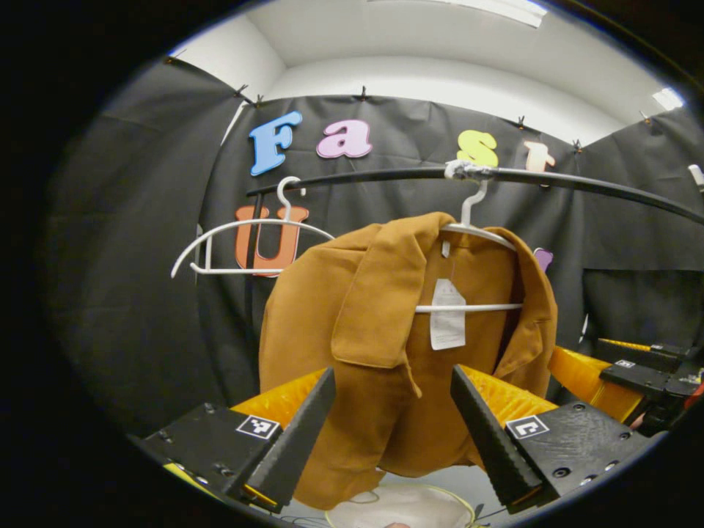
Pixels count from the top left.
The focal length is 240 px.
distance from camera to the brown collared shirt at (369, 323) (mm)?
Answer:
Around 174 mm.
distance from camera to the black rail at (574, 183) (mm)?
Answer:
Around 141 mm.
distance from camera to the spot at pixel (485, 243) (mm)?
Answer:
Around 230 mm.
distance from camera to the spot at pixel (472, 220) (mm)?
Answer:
Around 738 mm.
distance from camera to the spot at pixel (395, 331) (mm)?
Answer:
Around 169 mm.
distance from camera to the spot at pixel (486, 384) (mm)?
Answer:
Around 102 mm.
